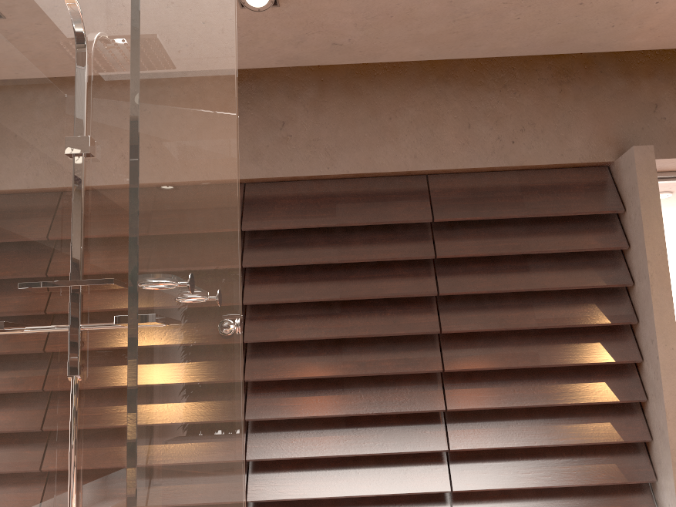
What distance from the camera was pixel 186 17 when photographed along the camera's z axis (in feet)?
4.61

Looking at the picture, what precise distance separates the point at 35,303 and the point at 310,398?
1728mm

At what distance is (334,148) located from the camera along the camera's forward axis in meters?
3.63

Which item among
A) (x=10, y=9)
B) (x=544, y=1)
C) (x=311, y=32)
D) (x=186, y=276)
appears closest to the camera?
(x=186, y=276)

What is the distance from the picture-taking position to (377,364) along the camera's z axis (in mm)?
3378

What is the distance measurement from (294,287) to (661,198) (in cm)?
213

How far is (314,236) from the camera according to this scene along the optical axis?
3561 mm

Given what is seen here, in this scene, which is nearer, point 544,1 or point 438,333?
point 544,1

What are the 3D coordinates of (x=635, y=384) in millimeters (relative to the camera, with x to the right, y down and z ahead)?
(1470, 649, 3336)

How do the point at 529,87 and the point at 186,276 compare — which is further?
the point at 529,87

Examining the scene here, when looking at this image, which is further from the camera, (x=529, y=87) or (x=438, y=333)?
(x=529, y=87)

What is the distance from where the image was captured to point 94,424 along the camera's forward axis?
73.1 inches

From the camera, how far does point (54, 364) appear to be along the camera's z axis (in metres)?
1.89

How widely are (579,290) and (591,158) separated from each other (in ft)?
2.33

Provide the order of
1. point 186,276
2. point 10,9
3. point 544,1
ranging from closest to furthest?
point 186,276 < point 10,9 < point 544,1

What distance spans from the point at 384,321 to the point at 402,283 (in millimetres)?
217

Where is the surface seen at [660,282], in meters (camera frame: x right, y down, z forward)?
(1.53, 0.14, 3.21)

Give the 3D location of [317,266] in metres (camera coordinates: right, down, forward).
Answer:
(-0.11, 0.07, 3.55)

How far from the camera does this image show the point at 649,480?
3.22 m

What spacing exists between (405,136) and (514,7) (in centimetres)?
91

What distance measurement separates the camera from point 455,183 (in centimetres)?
362

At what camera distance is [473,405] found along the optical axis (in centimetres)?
331

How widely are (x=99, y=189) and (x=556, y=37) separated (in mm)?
2310
